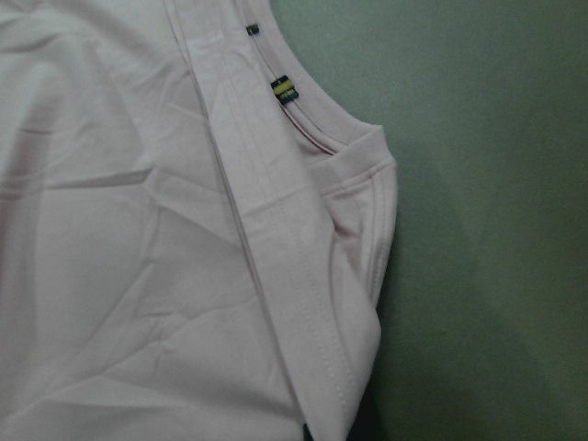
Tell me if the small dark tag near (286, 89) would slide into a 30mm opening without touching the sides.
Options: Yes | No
Yes

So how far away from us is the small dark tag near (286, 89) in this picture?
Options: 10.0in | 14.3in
10.0in

